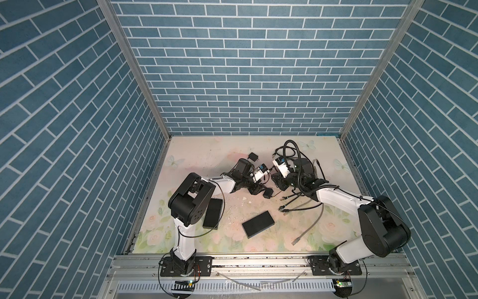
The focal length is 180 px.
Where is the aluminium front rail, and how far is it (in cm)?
(266, 266), 76.1 cm
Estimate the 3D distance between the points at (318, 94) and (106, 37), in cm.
102.4
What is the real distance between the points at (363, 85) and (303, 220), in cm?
79.5
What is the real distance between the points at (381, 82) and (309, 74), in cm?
36.1
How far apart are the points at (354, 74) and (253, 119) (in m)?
0.60
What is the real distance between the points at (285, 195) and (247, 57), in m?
0.71
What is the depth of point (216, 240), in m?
0.82
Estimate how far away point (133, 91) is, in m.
0.91
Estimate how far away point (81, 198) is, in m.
0.62
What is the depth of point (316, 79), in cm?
97.8
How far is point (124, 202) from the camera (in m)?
0.84
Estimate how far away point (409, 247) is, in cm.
76.2
